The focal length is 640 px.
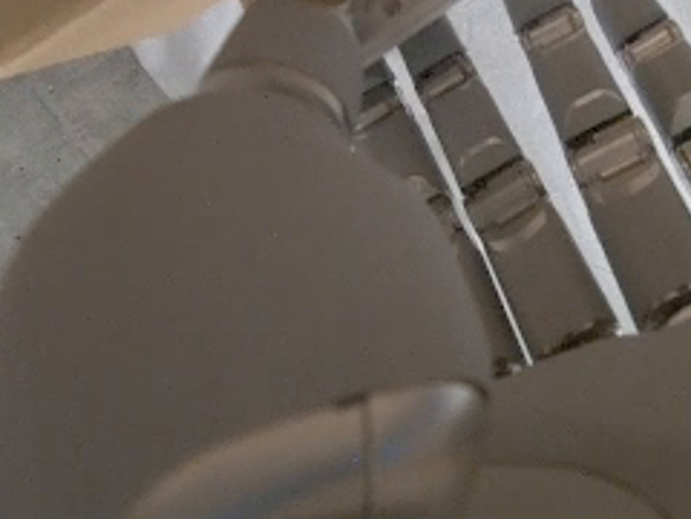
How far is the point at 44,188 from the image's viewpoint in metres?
0.910

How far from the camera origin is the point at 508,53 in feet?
2.111

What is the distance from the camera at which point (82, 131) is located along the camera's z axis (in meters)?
0.936

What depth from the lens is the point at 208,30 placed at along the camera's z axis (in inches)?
34.29

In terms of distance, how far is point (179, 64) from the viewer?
36.64 inches
